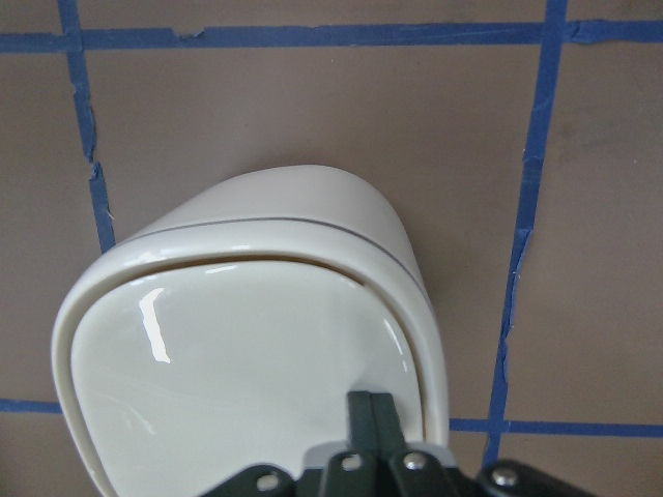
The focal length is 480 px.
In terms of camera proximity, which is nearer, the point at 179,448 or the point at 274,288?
the point at 274,288

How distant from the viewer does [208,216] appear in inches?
6.35

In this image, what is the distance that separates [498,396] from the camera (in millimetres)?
308

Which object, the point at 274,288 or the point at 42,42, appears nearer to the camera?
the point at 274,288

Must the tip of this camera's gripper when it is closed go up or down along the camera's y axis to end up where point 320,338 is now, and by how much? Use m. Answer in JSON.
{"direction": "up", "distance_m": 0.032}

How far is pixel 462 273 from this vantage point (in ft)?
0.917

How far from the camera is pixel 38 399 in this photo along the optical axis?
1.089 ft

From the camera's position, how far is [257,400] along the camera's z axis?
0.496 ft

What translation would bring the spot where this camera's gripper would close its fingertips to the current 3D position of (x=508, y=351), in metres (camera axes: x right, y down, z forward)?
(0.094, 0.006, 0.136)

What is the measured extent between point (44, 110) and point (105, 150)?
3.7 cm

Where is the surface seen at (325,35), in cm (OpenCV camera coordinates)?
(-0.6, -10.4, 23.8)

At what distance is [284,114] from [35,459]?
1.044ft

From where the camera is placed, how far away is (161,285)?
13.9 cm

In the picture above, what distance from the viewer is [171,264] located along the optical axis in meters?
0.138

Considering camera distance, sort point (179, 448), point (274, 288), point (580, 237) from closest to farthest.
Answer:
point (274, 288), point (179, 448), point (580, 237)

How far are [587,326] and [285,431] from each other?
0.213 m

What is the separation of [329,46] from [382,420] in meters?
0.183

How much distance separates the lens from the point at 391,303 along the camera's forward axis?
13.9 centimetres

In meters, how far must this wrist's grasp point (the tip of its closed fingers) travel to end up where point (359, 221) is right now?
0.071

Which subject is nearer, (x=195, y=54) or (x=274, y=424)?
(x=274, y=424)

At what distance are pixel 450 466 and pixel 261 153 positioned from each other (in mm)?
190

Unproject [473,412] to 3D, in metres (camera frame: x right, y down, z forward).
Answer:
(0.089, 0.110, 0.314)

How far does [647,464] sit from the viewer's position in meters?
0.320

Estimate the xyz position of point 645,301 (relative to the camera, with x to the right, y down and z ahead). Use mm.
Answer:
(180, 33, 279)

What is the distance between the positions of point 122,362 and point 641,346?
28.9cm

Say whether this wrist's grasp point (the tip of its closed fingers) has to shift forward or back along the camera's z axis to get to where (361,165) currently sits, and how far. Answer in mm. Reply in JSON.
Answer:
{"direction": "forward", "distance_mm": 101}

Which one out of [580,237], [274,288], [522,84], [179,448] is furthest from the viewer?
[580,237]
